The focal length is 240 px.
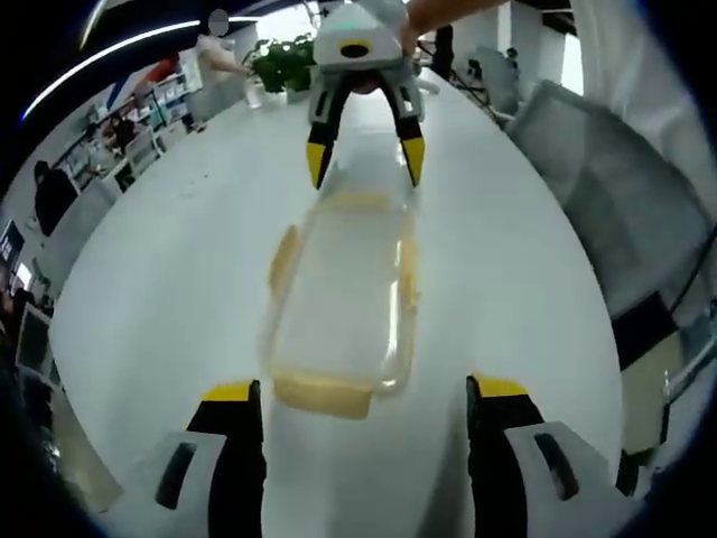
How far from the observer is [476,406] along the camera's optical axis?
7.9 centimetres

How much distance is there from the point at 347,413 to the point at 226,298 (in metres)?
0.143

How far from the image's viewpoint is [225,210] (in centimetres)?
27.3

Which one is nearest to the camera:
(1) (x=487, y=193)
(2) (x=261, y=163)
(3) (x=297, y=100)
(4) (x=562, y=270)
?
(4) (x=562, y=270)

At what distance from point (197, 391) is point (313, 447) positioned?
105mm

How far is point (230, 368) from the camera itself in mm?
151

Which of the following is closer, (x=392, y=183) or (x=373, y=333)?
(x=373, y=333)

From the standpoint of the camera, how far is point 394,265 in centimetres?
19.8

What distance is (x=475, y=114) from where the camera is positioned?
0.463m

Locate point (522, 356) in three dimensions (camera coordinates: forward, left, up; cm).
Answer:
(13.9, -11.7, -6.5)

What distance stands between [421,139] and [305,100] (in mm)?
682

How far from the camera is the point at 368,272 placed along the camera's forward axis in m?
0.195

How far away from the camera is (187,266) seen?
219 millimetres

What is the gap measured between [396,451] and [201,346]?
17.2 centimetres

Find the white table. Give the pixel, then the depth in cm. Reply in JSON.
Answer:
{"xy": [168, 280], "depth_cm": 20.9}

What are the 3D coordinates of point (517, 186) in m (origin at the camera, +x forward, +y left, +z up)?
(0.262, -0.208, 0.113)

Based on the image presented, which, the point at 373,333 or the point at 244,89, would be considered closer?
the point at 373,333

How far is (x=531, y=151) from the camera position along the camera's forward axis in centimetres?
34.0
